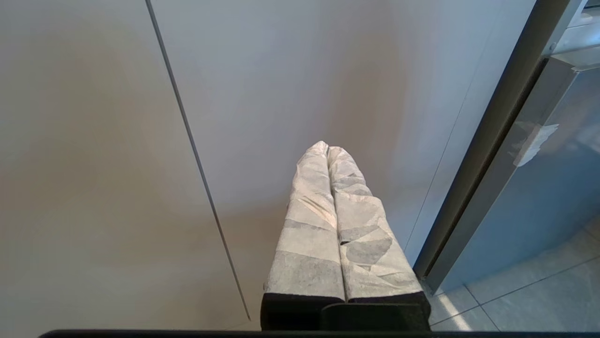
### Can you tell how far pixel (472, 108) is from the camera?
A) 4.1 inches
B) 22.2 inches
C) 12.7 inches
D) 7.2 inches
B

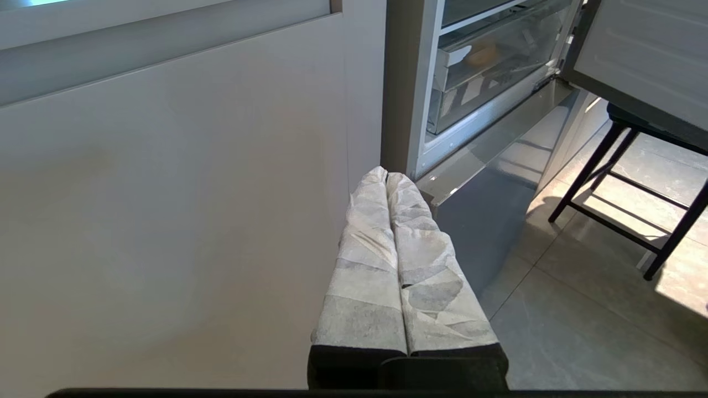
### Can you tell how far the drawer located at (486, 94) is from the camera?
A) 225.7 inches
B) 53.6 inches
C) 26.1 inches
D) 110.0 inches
C

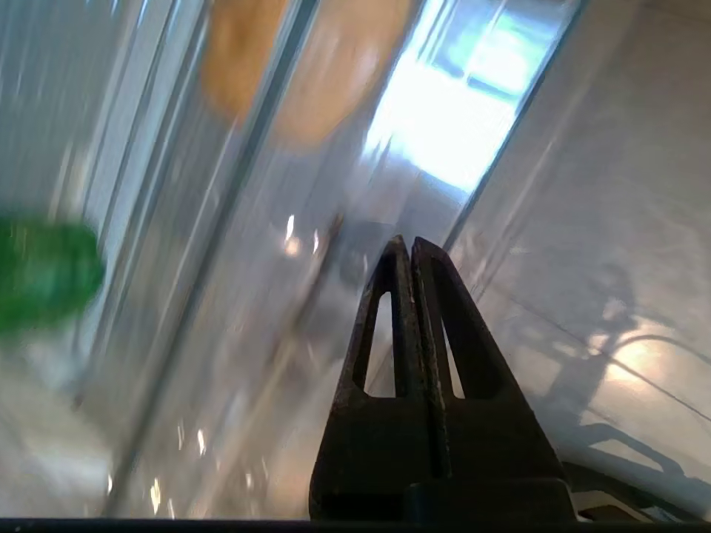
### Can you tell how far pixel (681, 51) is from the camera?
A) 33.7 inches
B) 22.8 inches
A

